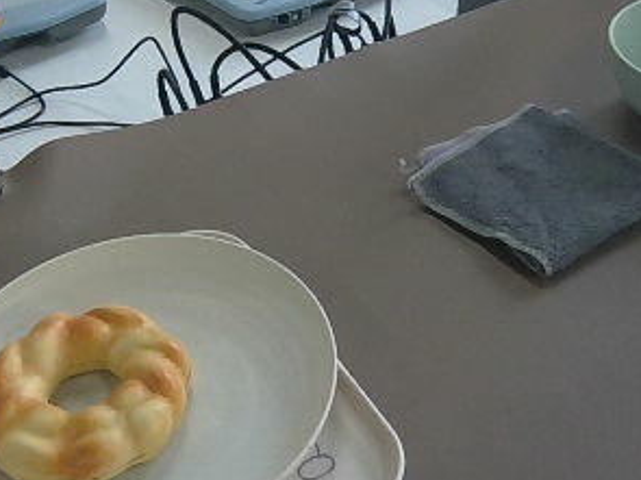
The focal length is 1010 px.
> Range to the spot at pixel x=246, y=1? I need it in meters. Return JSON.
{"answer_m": 1.000}
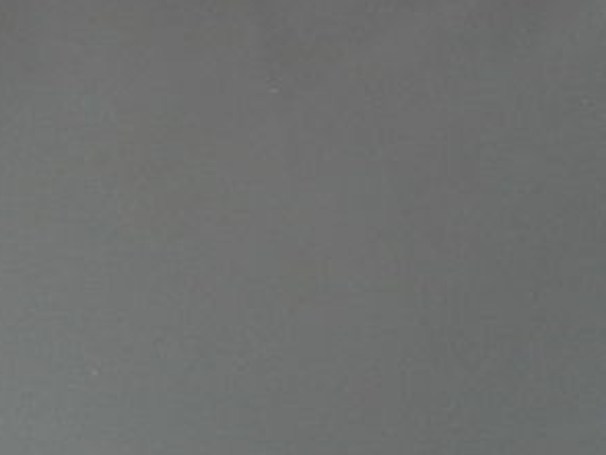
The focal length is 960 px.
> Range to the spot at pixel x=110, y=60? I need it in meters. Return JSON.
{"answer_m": 0.353}
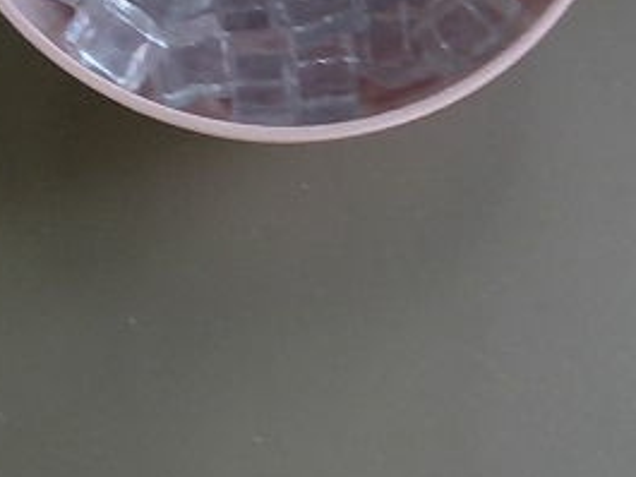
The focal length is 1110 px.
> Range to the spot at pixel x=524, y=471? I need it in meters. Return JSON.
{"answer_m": 0.382}
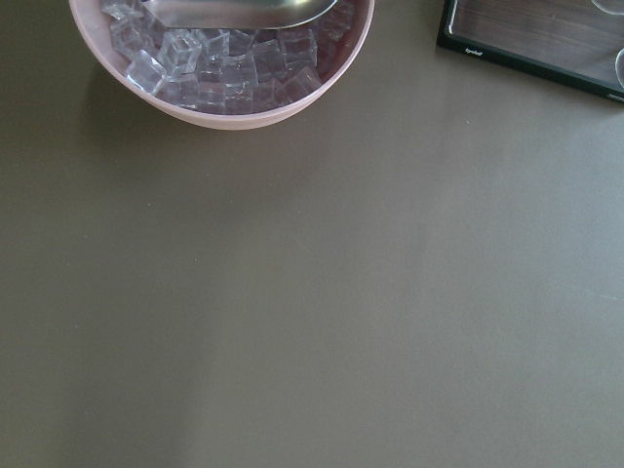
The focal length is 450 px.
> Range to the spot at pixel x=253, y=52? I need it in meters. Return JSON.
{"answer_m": 0.324}
